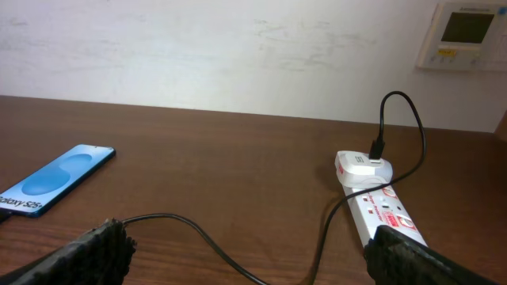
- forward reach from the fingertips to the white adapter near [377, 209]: 18.4cm
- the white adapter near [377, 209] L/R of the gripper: right
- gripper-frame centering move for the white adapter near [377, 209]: right by 15.6cm, then down by 13.8cm
